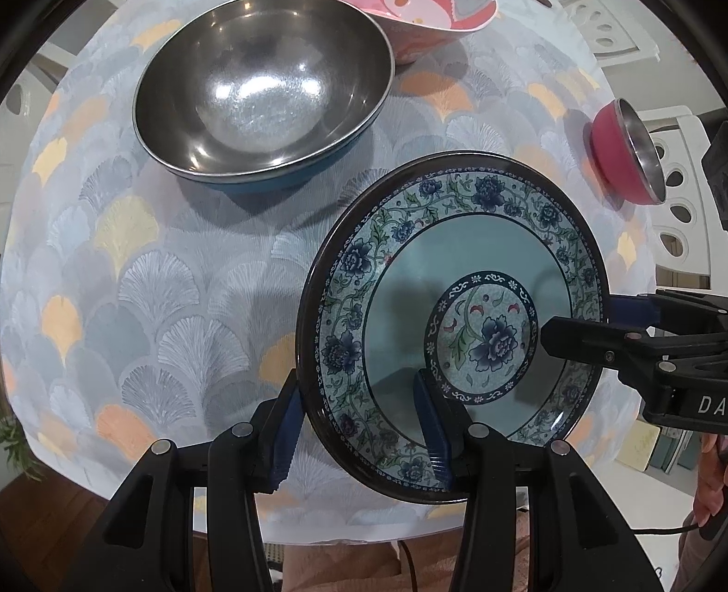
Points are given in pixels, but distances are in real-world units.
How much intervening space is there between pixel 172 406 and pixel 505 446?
0.558 ft

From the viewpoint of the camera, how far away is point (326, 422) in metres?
0.109

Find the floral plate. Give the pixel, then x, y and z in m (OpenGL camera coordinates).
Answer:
[455, 290], at (0.043, 0.003, -0.128)

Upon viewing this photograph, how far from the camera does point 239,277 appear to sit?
0.142 metres

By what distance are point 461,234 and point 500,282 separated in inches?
1.24

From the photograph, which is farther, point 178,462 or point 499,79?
point 499,79

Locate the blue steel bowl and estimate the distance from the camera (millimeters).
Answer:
[266, 87], 142 millimeters

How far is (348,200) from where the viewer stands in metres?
0.154

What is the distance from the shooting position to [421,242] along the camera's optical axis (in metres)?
0.122

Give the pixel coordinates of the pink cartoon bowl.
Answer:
(436, 17)

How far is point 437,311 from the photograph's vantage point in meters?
0.128

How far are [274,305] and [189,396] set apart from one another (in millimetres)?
76

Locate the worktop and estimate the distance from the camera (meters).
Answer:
[187,290], 0.135 meters

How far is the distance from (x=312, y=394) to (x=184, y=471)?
5.9 centimetres

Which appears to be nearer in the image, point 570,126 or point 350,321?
point 350,321

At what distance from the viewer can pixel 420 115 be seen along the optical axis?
6.43 inches

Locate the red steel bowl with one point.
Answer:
(626, 151)

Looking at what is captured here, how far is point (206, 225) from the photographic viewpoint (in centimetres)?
13.7

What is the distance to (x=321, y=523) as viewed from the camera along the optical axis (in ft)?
0.510

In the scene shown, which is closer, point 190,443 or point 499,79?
point 190,443

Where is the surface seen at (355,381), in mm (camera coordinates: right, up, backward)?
(-4, -37, -120)

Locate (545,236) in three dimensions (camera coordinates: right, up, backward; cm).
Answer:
(9.7, 3.2, -12.8)
